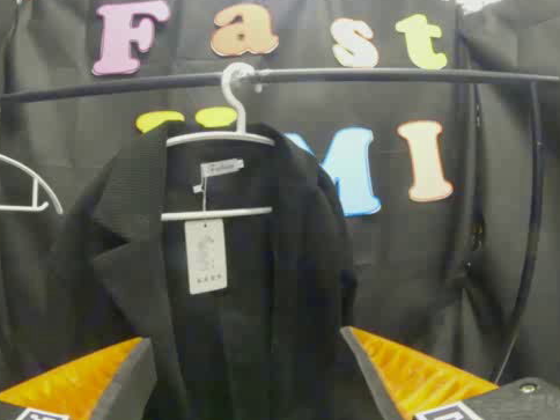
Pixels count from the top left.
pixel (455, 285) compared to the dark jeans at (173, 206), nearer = no dark jeans in this image
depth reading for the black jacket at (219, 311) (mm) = 438
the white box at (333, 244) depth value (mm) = can't see any white box
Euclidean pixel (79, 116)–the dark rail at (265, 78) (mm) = 943
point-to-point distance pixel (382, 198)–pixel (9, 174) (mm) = 1303
